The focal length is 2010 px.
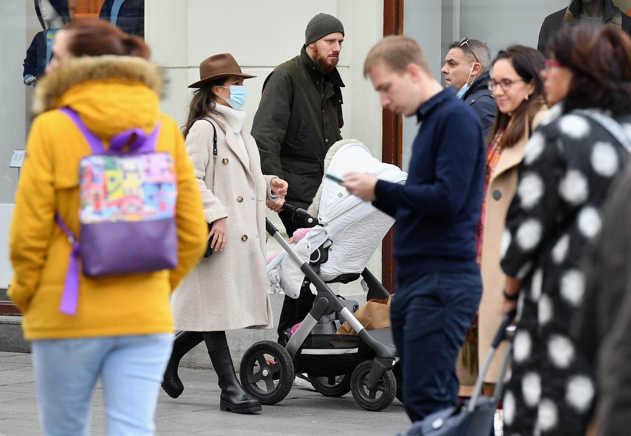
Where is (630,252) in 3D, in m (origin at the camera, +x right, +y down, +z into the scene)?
(0.45, 0.05, 2.91)

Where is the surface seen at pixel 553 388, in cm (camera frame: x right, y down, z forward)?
(65, 47, 555)

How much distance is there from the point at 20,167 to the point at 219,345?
6424 mm

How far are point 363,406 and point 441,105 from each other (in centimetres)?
520

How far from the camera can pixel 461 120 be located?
22.6 feet

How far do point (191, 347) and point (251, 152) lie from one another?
4.07 feet

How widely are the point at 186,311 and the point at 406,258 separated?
15.9ft

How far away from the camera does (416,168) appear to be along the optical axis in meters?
7.07

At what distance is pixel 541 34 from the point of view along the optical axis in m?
15.5

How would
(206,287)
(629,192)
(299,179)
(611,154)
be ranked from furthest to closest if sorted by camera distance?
(299,179)
(206,287)
(611,154)
(629,192)

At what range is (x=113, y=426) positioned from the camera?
579 cm

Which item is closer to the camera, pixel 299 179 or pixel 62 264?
pixel 62 264

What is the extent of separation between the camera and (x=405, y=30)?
1595 centimetres

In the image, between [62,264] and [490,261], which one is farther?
[490,261]

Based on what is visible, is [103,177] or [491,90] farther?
[491,90]

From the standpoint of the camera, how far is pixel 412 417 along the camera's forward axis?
279 inches

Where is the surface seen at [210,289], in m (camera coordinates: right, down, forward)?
(-0.61, 0.42, 11.79)

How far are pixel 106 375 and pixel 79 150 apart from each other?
2.14ft

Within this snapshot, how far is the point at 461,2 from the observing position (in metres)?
16.4

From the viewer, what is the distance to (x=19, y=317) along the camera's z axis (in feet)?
55.1

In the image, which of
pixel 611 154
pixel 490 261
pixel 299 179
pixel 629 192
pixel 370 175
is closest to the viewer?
pixel 629 192

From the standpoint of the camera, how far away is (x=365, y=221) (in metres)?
12.1

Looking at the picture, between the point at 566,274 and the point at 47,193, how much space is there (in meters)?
1.46
